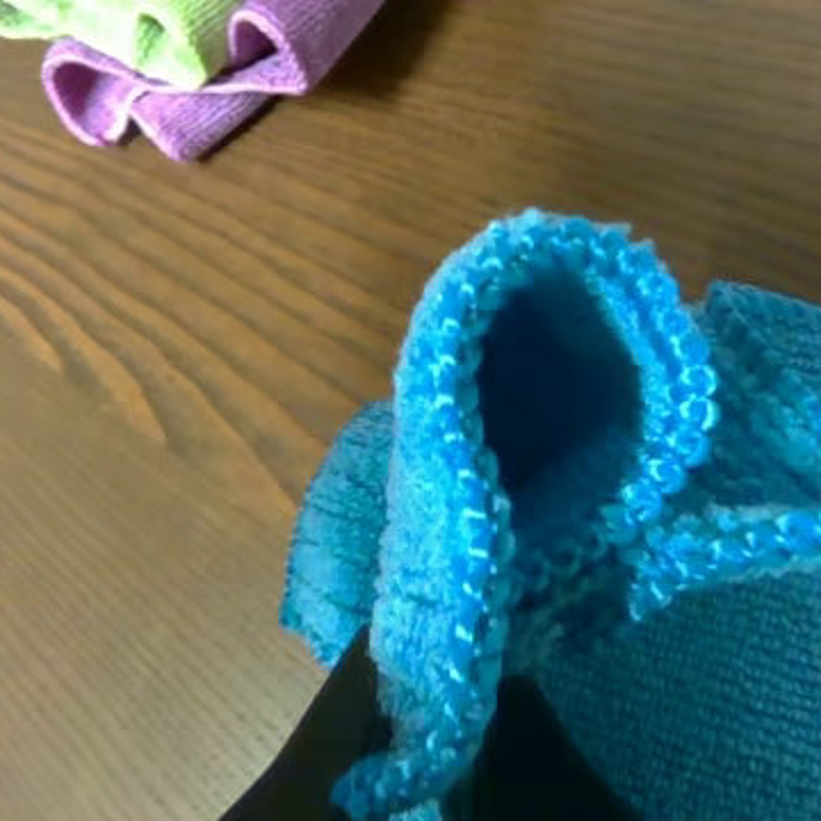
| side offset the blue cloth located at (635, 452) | 2.6 centimeters to the right |
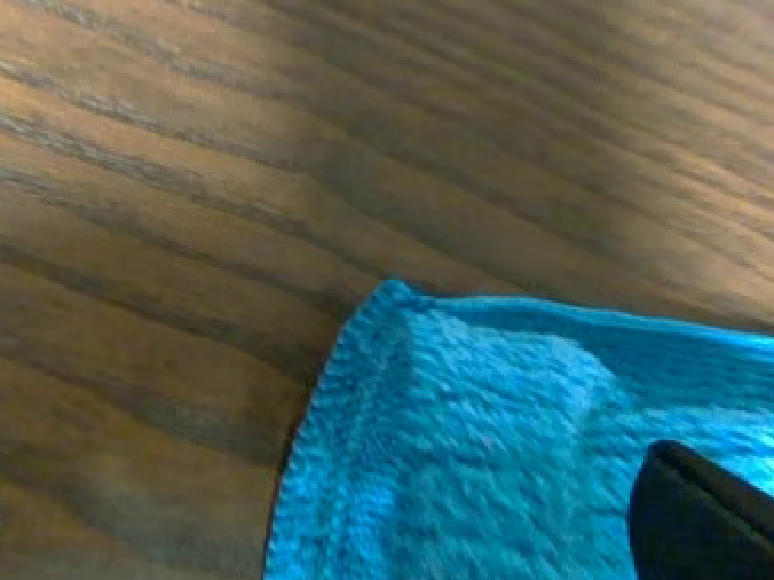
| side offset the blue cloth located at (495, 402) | 3.5 centimeters to the right |
